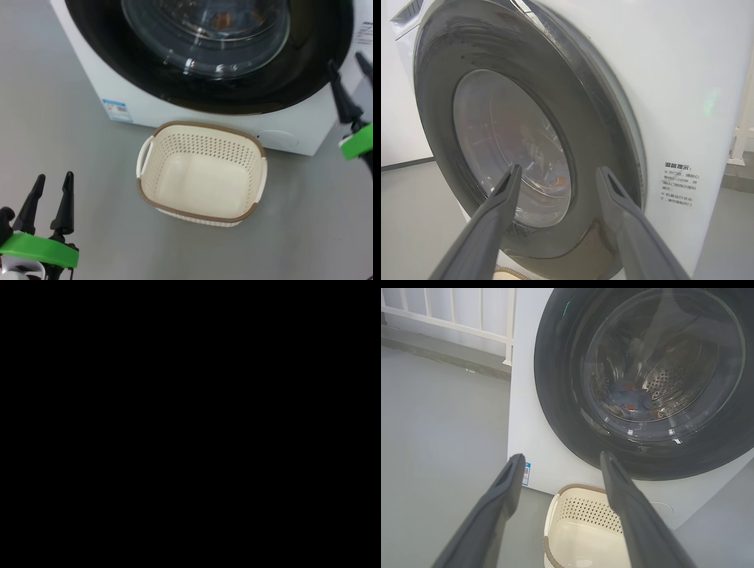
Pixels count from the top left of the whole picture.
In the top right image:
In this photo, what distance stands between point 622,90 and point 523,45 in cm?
10.6

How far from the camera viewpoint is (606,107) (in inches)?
6.47

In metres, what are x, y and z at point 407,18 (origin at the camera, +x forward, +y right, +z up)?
(0.314, -0.293, 0.222)

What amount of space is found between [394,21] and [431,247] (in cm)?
74.2

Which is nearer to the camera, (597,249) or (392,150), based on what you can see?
(597,249)

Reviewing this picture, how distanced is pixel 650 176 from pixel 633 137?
2.23 inches

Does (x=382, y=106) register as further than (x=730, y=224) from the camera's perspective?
Yes

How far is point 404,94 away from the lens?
1244 mm

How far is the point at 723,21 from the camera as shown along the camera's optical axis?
0.135 metres

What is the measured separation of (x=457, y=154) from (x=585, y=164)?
321 millimetres

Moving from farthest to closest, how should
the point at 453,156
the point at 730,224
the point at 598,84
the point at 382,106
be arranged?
the point at 382,106
the point at 730,224
the point at 453,156
the point at 598,84

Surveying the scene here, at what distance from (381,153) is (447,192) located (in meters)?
0.850

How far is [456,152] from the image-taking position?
39.3 centimetres

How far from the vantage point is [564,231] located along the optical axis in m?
0.271

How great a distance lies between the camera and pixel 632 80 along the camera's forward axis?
0.179 meters

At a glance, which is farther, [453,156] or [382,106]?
[382,106]

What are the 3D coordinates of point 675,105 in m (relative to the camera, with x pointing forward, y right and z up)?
(0.169, 0.093, 0.030)

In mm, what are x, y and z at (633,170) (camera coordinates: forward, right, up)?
(177, 60, -28)

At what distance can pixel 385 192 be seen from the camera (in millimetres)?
1040

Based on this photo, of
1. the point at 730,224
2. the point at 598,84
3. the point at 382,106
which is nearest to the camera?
the point at 598,84

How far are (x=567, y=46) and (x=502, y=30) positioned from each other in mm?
76

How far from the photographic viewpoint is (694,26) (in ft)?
0.471

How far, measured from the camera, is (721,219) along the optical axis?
2.385ft
